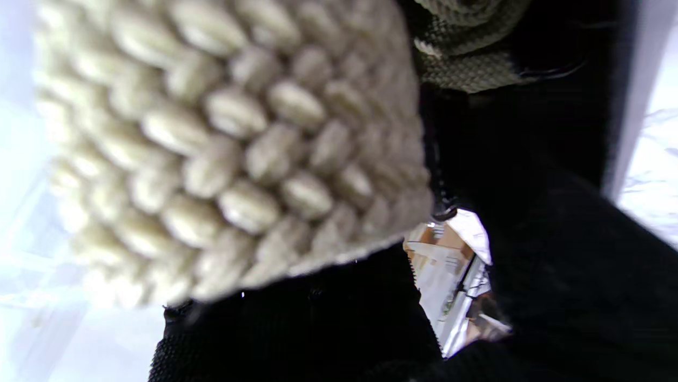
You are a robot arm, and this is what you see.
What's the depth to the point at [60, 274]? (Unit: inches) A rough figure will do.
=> 12 in.
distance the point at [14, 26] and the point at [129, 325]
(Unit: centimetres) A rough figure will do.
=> 36 cm.
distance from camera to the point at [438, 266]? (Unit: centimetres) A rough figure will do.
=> 125 cm.
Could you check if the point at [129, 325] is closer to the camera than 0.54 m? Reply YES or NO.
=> YES.
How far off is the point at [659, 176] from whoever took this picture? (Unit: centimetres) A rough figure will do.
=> 26 cm.
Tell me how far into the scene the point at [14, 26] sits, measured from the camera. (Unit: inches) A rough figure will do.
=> 11 in.
